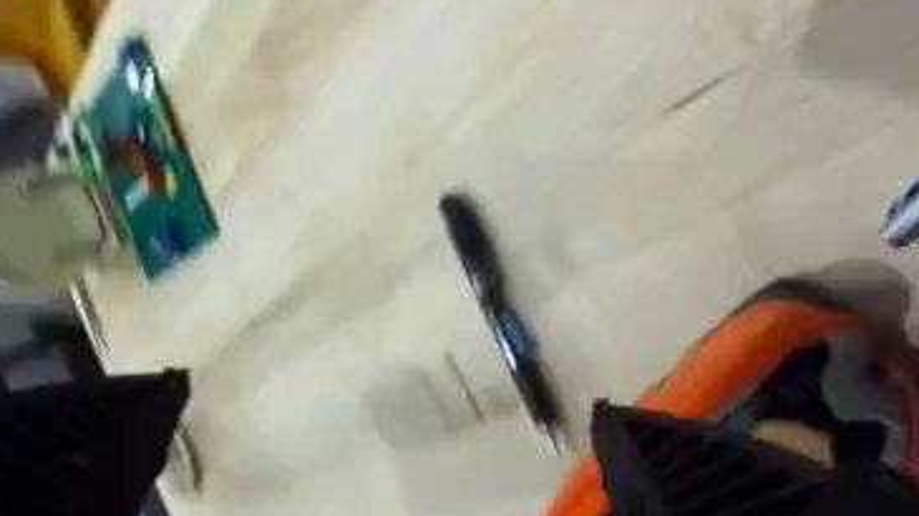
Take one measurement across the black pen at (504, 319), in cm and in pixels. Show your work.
Actual size ~ 14.9 cm
Edges: (450, 195), (562, 451)
Size in the image = sqrt((562 - 450)**2 + (451 - 195)**2) = 279 px
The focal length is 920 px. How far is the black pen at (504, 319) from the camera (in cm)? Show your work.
Depth = focal length * actual size / size in the image = 920 * 14.9 / 279 = 49.1 cm
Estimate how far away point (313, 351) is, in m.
0.649
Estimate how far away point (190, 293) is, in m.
0.767
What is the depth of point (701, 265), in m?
0.381
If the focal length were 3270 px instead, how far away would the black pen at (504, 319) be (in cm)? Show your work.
Depth = focal length * actual size / size in the image = 3270 * 14.9 / 279 = 174.6 cm
